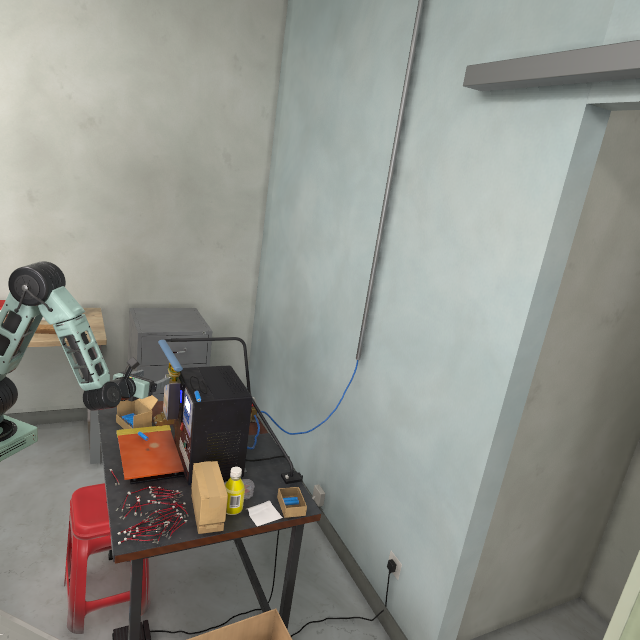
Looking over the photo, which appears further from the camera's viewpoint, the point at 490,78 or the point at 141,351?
the point at 141,351

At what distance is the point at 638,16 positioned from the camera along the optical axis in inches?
45.44

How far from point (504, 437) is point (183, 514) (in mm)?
1024

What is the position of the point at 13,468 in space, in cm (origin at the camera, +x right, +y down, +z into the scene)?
(-167.5, 81.2, 272.9)

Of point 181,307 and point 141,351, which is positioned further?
point 181,307

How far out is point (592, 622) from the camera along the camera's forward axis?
228.6cm

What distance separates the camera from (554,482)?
6.512 ft

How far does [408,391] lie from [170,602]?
4.341ft

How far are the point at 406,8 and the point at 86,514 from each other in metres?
2.278

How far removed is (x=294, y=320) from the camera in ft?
9.609

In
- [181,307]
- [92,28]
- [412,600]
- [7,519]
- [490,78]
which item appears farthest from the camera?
[181,307]

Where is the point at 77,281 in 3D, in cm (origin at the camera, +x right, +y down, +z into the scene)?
(-145.1, -23.0, 298.8)

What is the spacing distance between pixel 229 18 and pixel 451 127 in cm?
185.2

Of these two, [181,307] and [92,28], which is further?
[181,307]

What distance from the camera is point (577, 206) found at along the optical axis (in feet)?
4.531

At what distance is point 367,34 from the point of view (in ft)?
7.196

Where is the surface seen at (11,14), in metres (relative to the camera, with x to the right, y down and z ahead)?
(-1.519, -1.504, 2.458)

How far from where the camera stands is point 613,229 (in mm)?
1632

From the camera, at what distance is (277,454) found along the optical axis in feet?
6.184

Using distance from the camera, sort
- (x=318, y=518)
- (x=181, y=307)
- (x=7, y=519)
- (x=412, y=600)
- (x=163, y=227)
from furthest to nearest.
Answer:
(x=181, y=307), (x=163, y=227), (x=7, y=519), (x=412, y=600), (x=318, y=518)

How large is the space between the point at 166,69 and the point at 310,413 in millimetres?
2096

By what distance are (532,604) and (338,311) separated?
5.218ft

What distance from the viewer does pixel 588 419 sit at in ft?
6.366
